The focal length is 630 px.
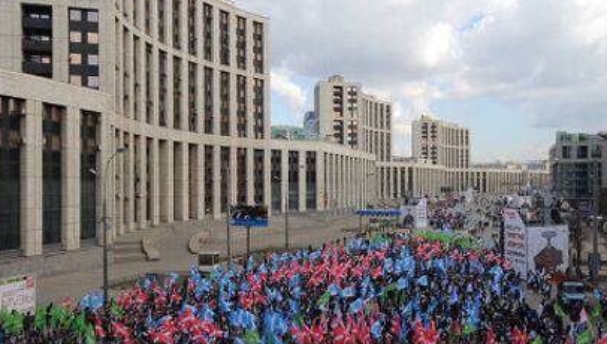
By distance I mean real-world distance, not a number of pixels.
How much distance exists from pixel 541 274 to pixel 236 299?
1939 centimetres

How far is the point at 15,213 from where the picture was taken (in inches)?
1703

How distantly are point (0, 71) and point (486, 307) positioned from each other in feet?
108

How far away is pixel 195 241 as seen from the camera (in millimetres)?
63952

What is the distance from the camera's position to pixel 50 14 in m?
57.0

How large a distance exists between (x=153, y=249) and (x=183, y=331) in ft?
109

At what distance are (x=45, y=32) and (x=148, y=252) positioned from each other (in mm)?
20938

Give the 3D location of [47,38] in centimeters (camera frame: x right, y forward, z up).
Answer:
(-2187, 5724, 1154)

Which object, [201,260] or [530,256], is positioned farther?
[201,260]

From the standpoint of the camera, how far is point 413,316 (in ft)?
84.3

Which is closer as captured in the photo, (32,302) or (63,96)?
(32,302)

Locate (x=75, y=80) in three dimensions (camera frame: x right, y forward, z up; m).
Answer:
(-19.66, 57.66, 8.02)

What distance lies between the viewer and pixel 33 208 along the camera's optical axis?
43919 mm

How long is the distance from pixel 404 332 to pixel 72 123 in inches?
1289

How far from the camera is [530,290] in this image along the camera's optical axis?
40101 mm

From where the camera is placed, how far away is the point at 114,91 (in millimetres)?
61441

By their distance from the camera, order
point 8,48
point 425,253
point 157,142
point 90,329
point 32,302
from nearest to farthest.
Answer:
point 90,329
point 32,302
point 425,253
point 8,48
point 157,142

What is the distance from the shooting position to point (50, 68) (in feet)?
189

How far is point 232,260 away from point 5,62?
25236 millimetres

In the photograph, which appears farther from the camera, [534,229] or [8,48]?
[8,48]

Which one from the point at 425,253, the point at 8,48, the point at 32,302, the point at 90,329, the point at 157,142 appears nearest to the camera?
the point at 90,329

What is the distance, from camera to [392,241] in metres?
54.4

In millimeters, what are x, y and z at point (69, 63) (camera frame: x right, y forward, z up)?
(-20062, 57376, 9398)
